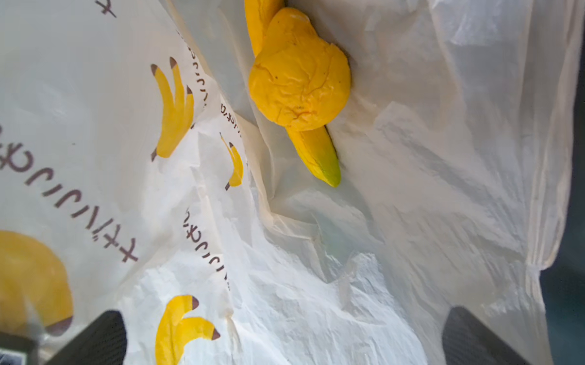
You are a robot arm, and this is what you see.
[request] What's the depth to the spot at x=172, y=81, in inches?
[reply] Seen from the camera, the spot at x=172, y=81 lies at a depth of 8 inches.
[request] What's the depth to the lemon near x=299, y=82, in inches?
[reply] Seen from the camera, the lemon near x=299, y=82 lies at a depth of 8 inches.
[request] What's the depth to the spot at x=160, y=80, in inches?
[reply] Seen from the camera, the spot at x=160, y=80 lies at a depth of 7 inches.
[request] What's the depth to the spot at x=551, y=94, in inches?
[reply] Seen from the camera, the spot at x=551, y=94 lies at a depth of 5 inches.
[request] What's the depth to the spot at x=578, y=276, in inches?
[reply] Seen from the camera, the spot at x=578, y=276 lies at a depth of 6 inches.
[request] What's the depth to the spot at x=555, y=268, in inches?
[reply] Seen from the camera, the spot at x=555, y=268 lies at a depth of 7 inches.
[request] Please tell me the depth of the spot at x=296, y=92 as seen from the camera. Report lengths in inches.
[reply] Looking through the camera, the spot at x=296, y=92 is about 8 inches away.
